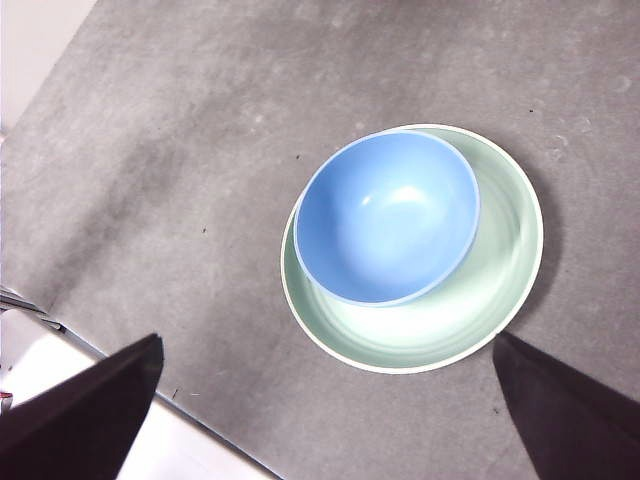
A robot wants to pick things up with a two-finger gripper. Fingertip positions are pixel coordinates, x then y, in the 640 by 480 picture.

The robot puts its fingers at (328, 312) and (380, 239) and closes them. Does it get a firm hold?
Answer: Yes

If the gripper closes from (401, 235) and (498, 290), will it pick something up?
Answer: Yes

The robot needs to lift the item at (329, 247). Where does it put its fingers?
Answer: [[306, 285], [378, 234]]

